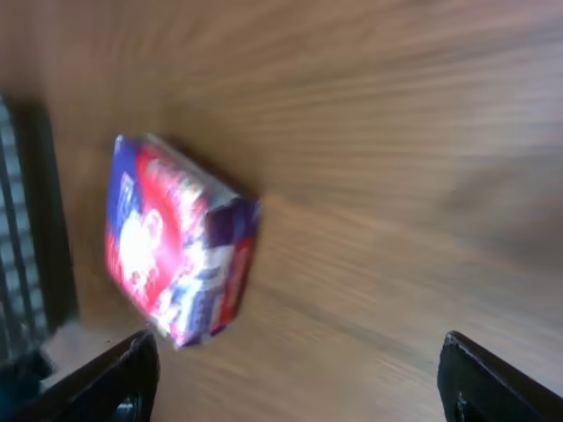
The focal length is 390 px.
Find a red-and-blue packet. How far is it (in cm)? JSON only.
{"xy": [182, 220], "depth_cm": 25.4}
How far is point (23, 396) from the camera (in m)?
1.975
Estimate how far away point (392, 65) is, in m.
0.203
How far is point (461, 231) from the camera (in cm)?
19.5
